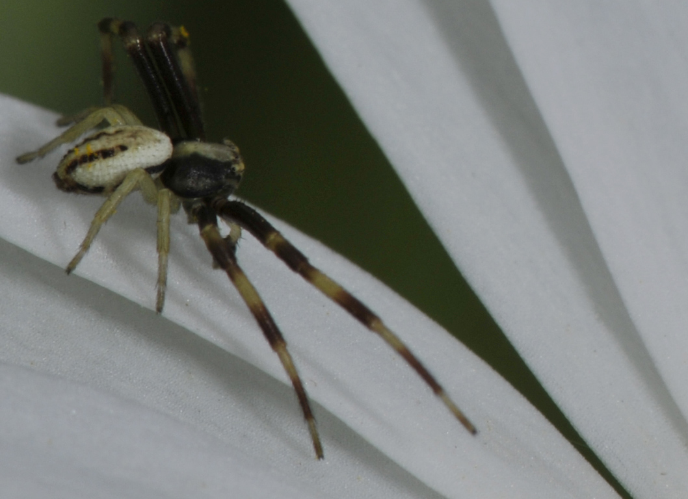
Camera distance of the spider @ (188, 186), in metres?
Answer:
approx. 0.030 m
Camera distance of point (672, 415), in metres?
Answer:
approx. 0.027 m
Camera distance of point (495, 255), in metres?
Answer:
approx. 0.027 m
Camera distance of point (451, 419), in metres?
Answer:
approx. 0.026 m
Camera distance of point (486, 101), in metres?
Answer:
approx. 0.026 m
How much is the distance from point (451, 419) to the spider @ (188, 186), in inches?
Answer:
approx. 0.3 in
